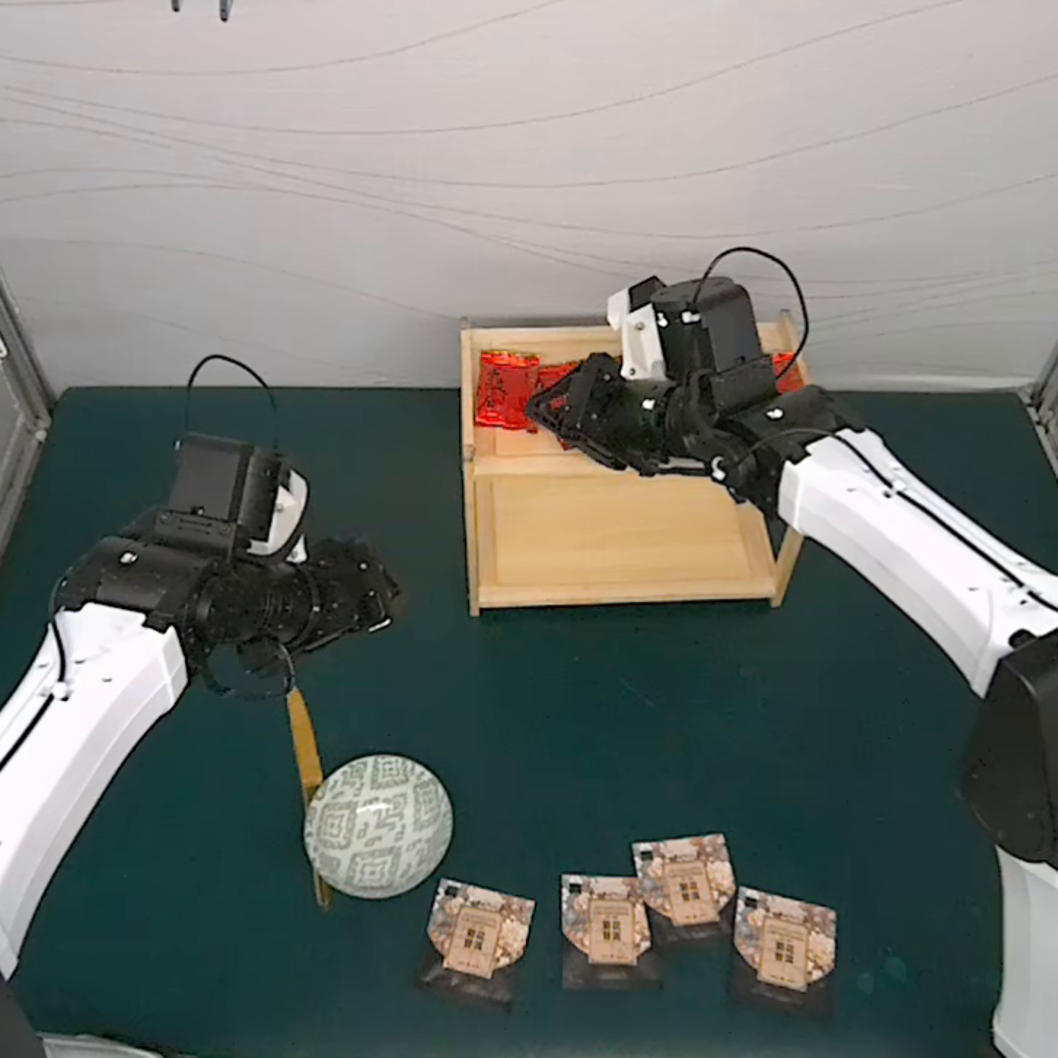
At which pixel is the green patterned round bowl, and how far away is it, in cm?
(379, 824), 90.2 cm
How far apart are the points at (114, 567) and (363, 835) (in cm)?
41.5
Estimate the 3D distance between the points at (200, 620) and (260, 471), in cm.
11.8
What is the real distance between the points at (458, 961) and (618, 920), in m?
0.131
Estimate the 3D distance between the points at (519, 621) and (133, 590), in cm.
53.4
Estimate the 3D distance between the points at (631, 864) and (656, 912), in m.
0.042
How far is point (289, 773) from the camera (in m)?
0.937
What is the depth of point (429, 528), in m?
0.938
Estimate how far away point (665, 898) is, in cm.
86.5
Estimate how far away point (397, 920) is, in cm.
85.5
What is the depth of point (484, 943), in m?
0.843
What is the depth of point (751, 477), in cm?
67.4
